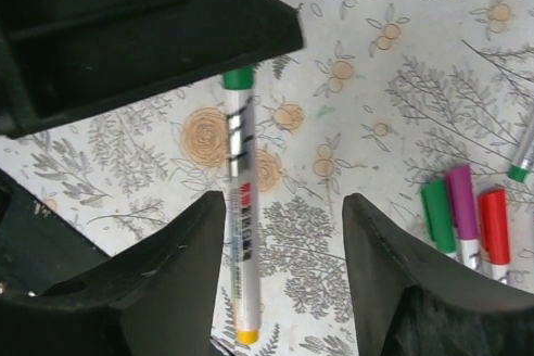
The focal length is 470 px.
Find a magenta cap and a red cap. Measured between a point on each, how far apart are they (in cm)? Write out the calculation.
Magenta cap: pixel (458, 178), depth ≈ 26.2 cm
Red cap: pixel (493, 214), depth ≈ 25.8 cm
Offset in the image plane ≈ 2.6 cm
Depth offset = 26.2 − 25.8 = 0.4 cm
Distance = √(offset in the image plane² + depth offset²) = √(2.6² + 0.4²) = 2.6 cm
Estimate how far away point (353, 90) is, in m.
0.286
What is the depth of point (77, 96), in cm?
12.7
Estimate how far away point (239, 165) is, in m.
0.157
